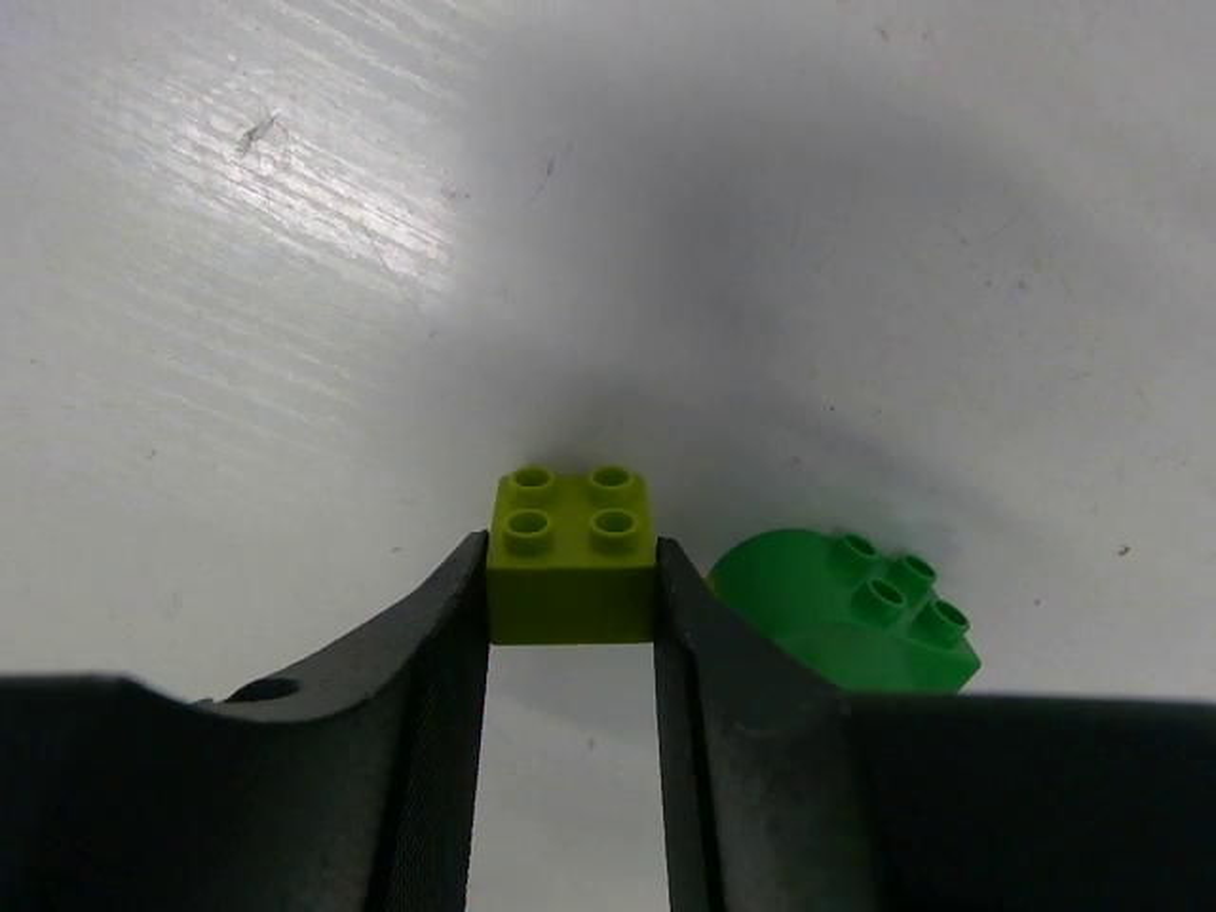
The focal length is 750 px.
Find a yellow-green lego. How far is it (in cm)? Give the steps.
Location: (570, 551)
Endpoints: (487, 555), (654, 555)
Apparent span = 654 - 487 = 167 px
Actual span: about 2.7 cm
Distance = focal length * actual span / apparent span = 750 * 2.7 / 167 = 12.1 cm
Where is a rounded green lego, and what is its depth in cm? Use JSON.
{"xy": [852, 612], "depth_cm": 14.6}
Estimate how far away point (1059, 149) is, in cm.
13.0
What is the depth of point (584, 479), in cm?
15.6
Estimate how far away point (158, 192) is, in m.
0.129
